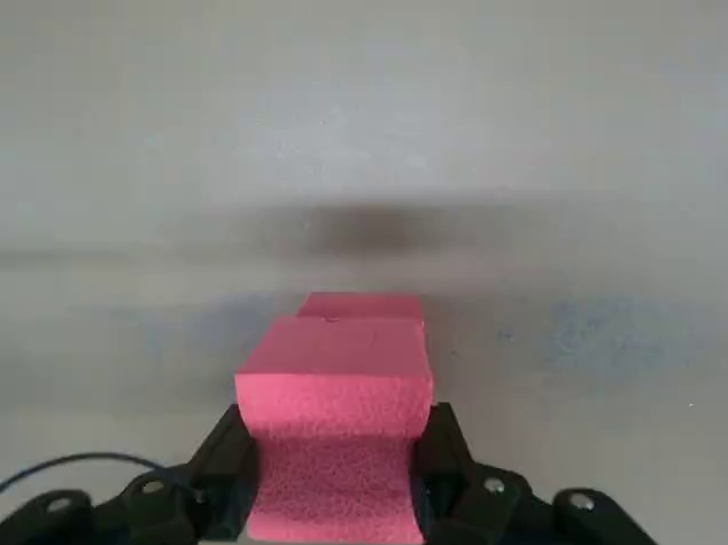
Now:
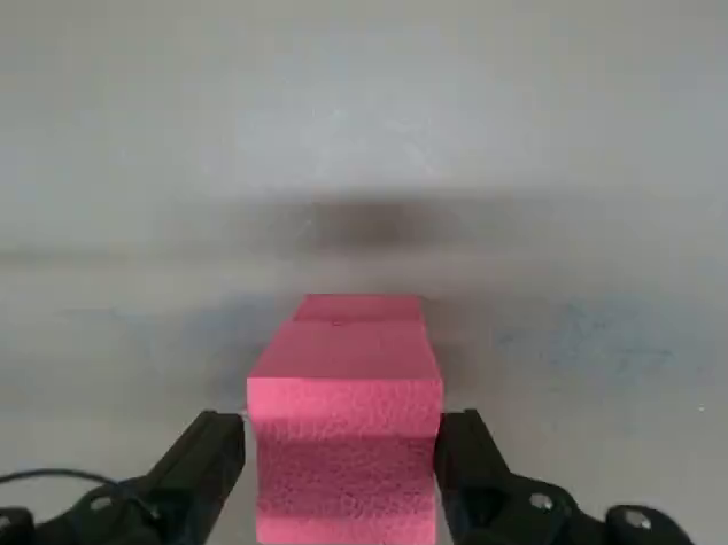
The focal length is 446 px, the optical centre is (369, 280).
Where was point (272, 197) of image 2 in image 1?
[276, 203]
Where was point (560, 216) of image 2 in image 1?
[555, 218]
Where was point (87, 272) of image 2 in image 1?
[98, 276]
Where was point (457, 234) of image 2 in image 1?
[455, 236]
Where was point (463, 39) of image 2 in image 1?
[458, 49]
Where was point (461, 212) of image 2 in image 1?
[458, 215]
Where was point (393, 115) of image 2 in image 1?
[392, 122]
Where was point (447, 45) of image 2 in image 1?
[443, 54]
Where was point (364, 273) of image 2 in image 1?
[365, 275]
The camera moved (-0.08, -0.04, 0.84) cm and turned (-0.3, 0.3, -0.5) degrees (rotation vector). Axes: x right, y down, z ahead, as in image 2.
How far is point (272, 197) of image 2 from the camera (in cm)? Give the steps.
Match in image 1: (276, 203)
Lens distortion: small
Without the rotation = (276, 203) rotated by (0.3, -0.3, 0.5) degrees = (274, 200)
Disparity in y = 200 − 197 = 3 px, too small to triangulate
Depth by eye ≈ 24.2 cm
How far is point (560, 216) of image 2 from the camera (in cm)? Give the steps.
Match in image 1: (555, 218)
Lens distortion: small
Without the rotation = (555, 218) rotated by (0.3, -0.3, 0.5) degrees = (553, 217)
Disparity in x = 553 − 560 = -7 px, too small to triangulate
Depth by eye ≈ 24.2 cm
